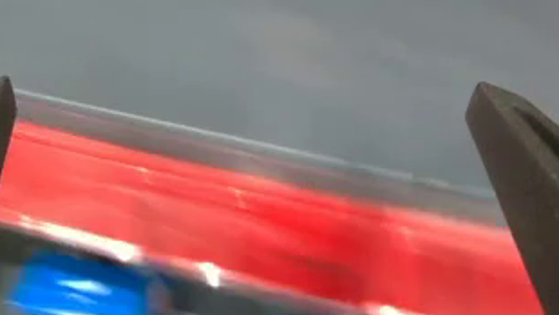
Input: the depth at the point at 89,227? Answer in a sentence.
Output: The point at 89,227 sits 19.9 cm from the camera.
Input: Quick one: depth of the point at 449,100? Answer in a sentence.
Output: The range from the camera to the point at 449,100 is 21.1 cm.
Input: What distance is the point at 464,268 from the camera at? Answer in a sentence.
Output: The estimated depth of the point at 464,268 from the camera is 19.1 cm.
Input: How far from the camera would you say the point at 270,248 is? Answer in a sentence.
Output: From the viewpoint of this photo, the point at 270,248 is 19.5 cm away.
